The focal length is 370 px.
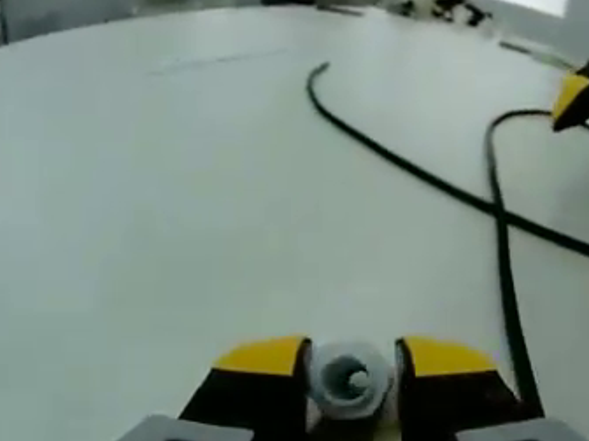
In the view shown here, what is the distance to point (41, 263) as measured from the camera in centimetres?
15.2

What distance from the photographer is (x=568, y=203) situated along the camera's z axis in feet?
0.71

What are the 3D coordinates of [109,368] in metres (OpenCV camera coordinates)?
(-0.069, 0.056, 0.117)

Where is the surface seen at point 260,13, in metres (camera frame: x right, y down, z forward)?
(-0.120, -0.610, 0.983)

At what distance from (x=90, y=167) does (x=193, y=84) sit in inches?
7.28

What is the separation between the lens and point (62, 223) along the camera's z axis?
7.01 inches

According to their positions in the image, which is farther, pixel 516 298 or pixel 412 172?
pixel 412 172

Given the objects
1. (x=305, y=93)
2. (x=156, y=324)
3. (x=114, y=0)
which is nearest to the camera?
(x=156, y=324)

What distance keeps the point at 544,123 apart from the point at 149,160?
0.42m

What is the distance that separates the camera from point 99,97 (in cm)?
33.7

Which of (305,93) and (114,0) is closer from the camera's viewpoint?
(305,93)

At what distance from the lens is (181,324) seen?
13.8 centimetres

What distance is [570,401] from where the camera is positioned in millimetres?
103

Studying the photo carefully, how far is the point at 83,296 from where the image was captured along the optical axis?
0.14 meters

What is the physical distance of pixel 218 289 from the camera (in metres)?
0.15

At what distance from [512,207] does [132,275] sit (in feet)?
0.73

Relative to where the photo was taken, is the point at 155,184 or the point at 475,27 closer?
the point at 155,184

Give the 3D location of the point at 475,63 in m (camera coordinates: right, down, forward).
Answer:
(0.346, -0.299, 0.607)

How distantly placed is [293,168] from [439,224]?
9.8 cm

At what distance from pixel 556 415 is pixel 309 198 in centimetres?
16.7

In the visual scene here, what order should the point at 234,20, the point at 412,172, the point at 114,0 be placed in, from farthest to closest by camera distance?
1. the point at 114,0
2. the point at 234,20
3. the point at 412,172

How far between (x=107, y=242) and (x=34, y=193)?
0.08 m

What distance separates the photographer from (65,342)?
0.401ft
